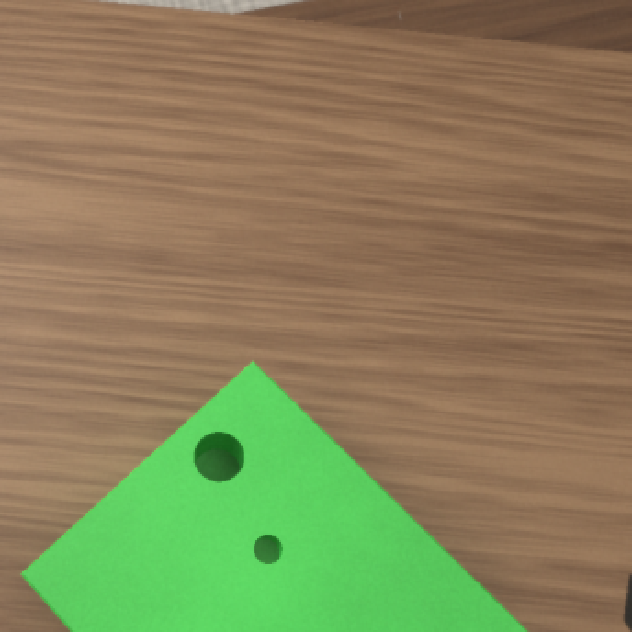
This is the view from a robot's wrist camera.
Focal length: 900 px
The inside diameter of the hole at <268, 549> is 0.6 cm.
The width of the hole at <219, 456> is 1.2 cm.
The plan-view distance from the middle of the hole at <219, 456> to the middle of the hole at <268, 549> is 2.3 cm.
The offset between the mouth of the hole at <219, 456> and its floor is 1.8 cm.
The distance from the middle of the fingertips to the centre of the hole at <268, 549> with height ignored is 2.0 cm.
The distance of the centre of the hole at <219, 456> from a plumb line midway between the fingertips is 3.9 cm.
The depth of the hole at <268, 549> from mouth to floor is 0.8 cm.
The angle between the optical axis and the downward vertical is 23°.
